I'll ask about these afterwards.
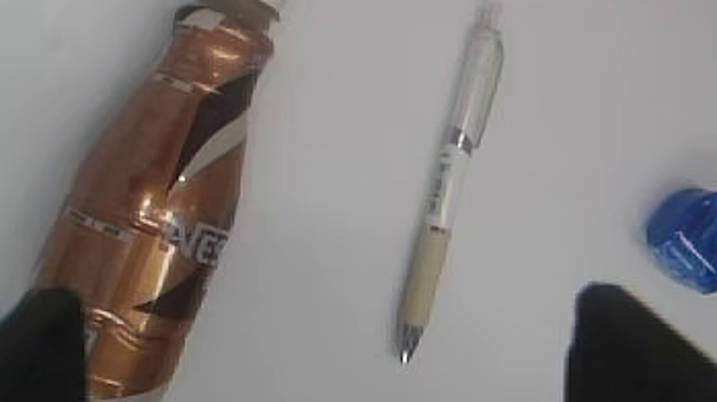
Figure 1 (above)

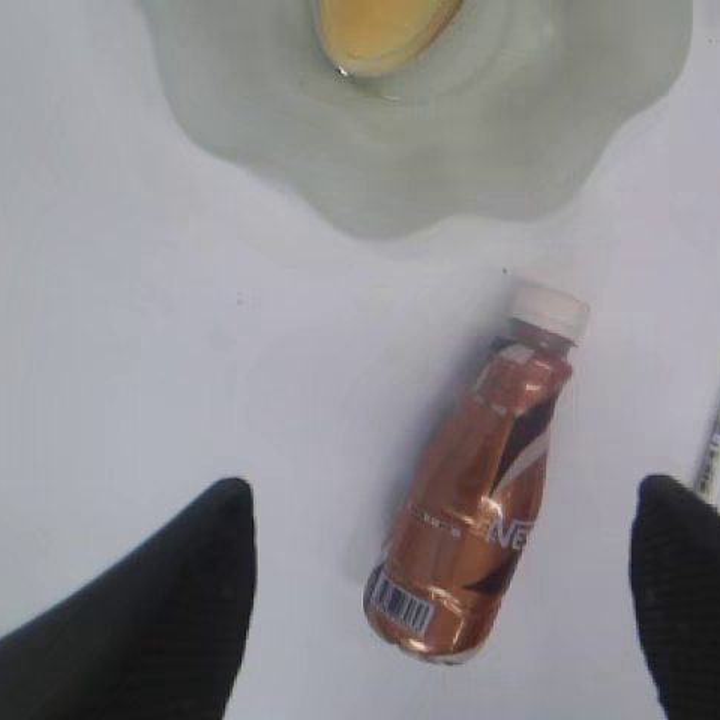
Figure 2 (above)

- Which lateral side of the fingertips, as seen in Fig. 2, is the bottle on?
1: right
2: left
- 1: right
